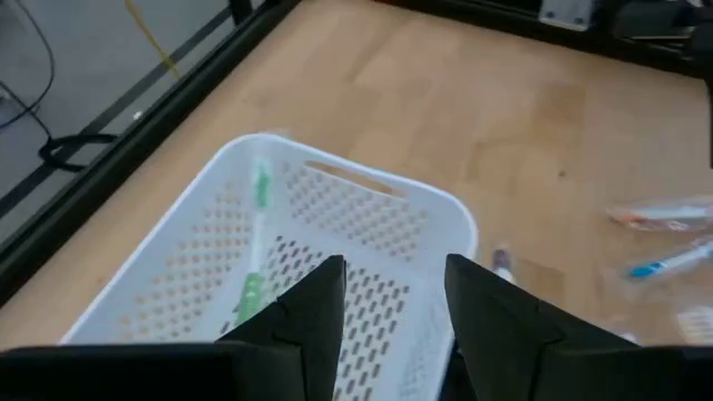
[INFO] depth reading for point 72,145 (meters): 1.25
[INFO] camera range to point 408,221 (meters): 0.21
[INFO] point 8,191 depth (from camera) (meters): 1.30
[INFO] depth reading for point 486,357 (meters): 0.08
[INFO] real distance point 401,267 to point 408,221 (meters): 0.05
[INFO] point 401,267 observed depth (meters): 0.25
